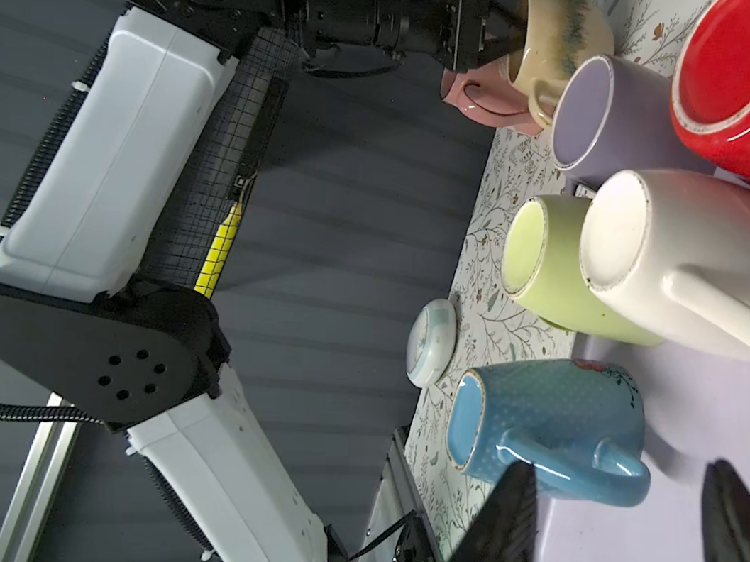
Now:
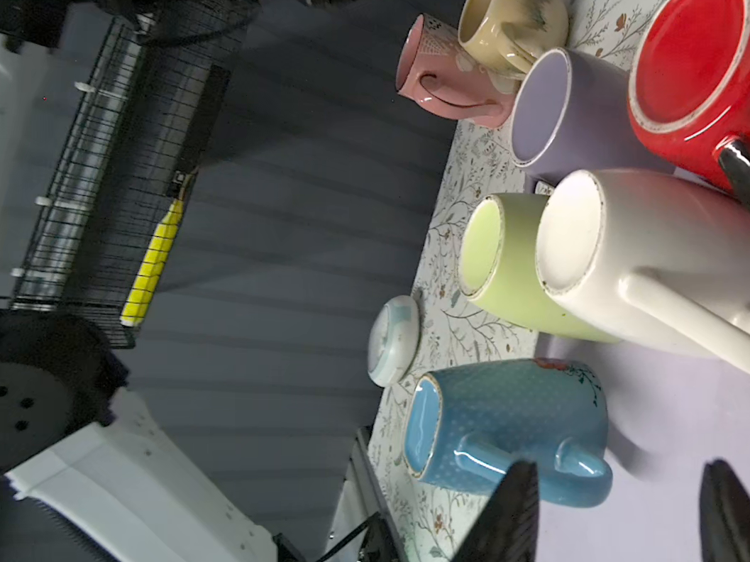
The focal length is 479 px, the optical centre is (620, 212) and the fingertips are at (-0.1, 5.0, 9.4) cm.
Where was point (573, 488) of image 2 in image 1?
[611, 486]
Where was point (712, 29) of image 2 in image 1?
out of view
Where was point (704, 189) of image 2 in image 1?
[746, 190]
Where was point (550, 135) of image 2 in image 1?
[593, 138]
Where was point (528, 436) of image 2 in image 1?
[567, 434]
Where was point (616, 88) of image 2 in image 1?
[658, 93]
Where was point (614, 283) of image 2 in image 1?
[658, 280]
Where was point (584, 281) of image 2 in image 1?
[629, 277]
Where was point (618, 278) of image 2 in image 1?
[662, 275]
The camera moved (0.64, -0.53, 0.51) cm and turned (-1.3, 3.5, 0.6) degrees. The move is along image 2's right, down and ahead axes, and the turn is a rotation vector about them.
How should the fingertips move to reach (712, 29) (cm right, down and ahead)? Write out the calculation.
Same point in image 1: out of view, so can't triangulate
Estimated depth ≈ 19.2 cm
Right of the camera ≈ 3.7 cm
Down from the camera ≈ -6.9 cm
From the fingertips = (right, down, depth) - fingertips = (3.7, -6.9, 19.2) - (-0.1, 5.0, 9.4) = (3.8, -11.9, 9.8) cm
Between the fingers? no
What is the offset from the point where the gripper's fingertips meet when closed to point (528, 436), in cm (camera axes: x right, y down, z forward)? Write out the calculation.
Same point in image 1: (567, 434)
Lens distortion: small
Without the rotation = (567, 434) rotated by (1.3, -3.5, -0.6) degrees = (540, 423)
Shift in y = 423 - 436 = -13 px
Pixels from centre = 423 - 212 = 211 px
Depth = (focal length * move down - pixels from centre * move ahead) / shift = (479 * (-0.53) - 211 * 0.51) / (-13) = (-253.87 - 107.61) / (-13) = -361.48 / (-13) = 27.8 cm
Right of the camera ≈ -5.3 cm
Down from the camera ≈ 12.2 cm
From the fingertips = (right, down, depth) - fingertips = (-5.3, 12.2, 27.8) - (-0.1, 5.0, 9.4) = (-5.2, 7.2, 18.4) cm
Between the fingers? no
